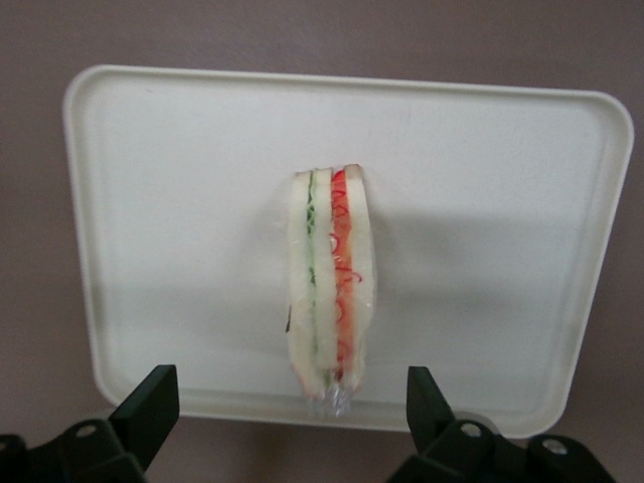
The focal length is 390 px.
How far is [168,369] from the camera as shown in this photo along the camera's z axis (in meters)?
0.14

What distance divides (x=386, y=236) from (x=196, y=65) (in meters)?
0.17

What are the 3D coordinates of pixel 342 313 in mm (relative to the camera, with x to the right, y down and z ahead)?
(10, 36, 212)

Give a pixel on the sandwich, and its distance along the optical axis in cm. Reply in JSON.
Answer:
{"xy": [330, 293], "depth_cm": 21.5}

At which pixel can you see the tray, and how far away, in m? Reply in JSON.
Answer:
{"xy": [180, 201], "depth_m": 0.283}

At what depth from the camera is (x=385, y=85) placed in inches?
10.08

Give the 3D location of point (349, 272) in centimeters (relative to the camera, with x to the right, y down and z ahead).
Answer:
(1.4, 1.4, 21.9)

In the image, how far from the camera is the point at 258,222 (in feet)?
0.94

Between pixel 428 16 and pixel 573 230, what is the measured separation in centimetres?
17.8

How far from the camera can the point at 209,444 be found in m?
0.34

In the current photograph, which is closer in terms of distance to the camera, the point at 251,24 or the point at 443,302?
the point at 251,24

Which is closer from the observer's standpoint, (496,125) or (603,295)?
(496,125)

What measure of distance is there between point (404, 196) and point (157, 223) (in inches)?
7.13

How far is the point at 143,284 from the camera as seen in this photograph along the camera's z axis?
0.30 m

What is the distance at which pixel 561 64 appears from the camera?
25.1 cm

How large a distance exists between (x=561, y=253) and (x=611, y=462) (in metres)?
0.19

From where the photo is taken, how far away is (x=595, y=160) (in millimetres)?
264

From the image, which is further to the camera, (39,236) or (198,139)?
(39,236)

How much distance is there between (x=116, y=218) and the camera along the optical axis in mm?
288
